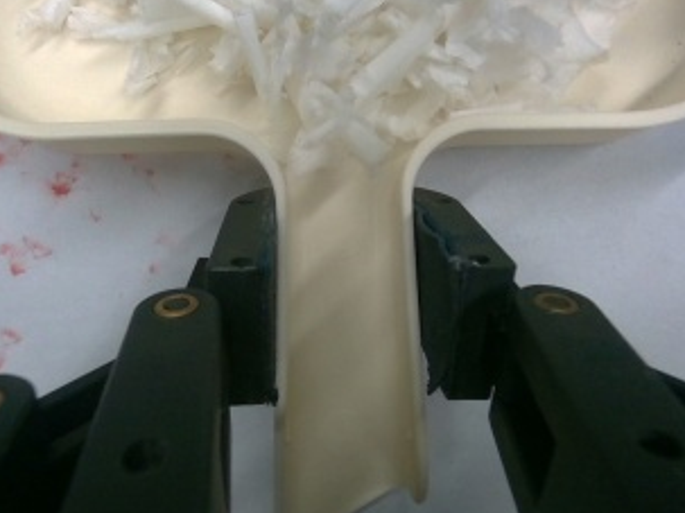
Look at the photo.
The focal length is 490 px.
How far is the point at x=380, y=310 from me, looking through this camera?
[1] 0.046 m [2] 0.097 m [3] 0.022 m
2

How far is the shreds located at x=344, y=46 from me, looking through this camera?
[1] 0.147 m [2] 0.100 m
2

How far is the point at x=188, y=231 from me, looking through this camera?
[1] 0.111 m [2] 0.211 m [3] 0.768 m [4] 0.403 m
1

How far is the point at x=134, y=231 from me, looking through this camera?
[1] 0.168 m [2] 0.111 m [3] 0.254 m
2

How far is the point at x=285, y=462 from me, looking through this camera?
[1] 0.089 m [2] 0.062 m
1

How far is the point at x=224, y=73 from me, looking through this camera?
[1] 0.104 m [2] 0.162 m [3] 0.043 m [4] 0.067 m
1

